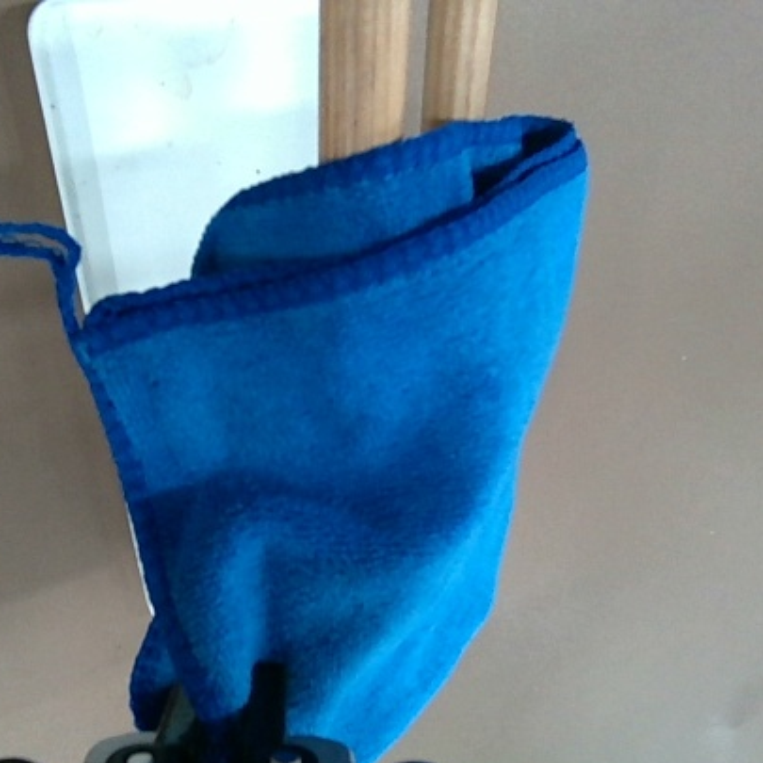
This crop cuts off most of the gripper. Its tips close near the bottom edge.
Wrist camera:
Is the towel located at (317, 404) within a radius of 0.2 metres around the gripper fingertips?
Yes.
